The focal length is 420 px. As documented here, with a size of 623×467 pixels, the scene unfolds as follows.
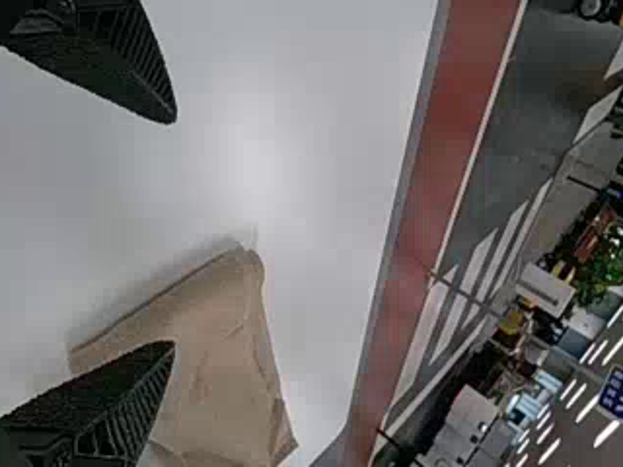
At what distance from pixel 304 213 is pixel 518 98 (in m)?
3.28

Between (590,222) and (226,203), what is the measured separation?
32.365ft

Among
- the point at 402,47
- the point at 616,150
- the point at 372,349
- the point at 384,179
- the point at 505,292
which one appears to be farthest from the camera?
the point at 616,150

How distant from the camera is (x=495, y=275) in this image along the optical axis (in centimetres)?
558.8

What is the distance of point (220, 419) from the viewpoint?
507 mm

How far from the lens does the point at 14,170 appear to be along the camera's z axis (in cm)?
24.6

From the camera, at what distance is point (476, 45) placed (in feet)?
7.42

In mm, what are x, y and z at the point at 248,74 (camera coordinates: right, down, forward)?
(-47, -120, 322)

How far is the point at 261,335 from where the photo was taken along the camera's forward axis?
50.6 centimetres

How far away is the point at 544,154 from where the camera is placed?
445.0 centimetres

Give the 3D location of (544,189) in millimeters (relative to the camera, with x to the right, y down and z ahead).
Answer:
(3055, -576, 5287)

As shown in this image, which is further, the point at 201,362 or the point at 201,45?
the point at 201,362

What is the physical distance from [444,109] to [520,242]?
3.99 metres

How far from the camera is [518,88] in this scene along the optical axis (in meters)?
3.03

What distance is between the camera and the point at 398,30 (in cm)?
42.1

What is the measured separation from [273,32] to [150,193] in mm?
151

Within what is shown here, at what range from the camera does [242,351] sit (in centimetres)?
48.2

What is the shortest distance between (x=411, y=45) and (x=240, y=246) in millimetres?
283

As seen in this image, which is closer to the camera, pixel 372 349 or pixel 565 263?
pixel 372 349

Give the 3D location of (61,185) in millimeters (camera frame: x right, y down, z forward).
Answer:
(-152, -29, 268)

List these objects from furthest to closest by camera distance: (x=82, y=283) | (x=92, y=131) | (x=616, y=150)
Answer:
(x=616, y=150)
(x=82, y=283)
(x=92, y=131)

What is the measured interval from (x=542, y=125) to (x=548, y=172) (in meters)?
1.36
